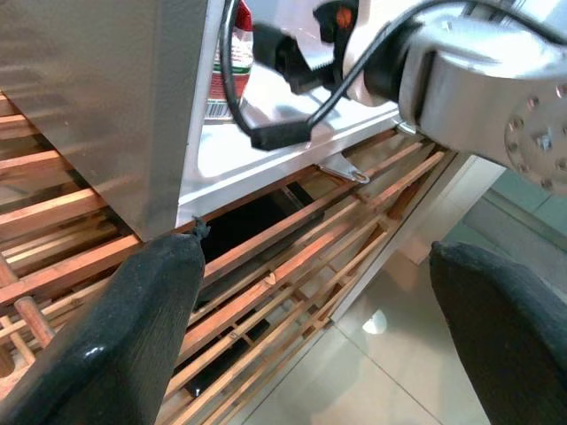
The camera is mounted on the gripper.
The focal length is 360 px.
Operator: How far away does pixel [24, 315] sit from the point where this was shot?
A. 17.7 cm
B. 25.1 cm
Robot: A
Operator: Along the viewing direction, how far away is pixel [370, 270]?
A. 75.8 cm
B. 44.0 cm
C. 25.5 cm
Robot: A
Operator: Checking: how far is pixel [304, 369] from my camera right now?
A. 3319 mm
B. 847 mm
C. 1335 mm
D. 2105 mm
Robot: B
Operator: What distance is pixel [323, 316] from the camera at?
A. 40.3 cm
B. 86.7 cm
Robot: B
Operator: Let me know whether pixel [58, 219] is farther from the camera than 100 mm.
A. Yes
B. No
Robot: A
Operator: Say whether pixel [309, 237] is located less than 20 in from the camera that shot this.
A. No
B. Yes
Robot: B
